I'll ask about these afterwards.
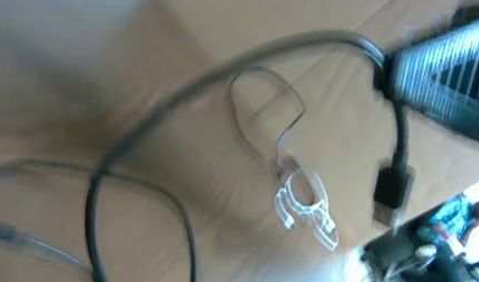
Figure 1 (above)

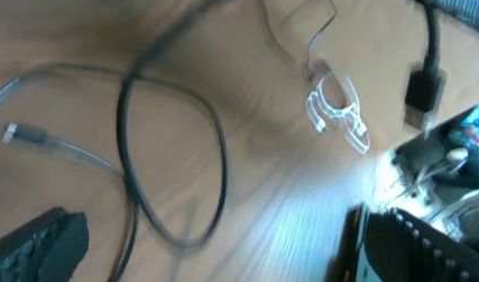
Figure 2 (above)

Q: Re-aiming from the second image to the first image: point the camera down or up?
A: up
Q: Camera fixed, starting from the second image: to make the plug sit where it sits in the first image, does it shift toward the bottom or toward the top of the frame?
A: toward the bottom
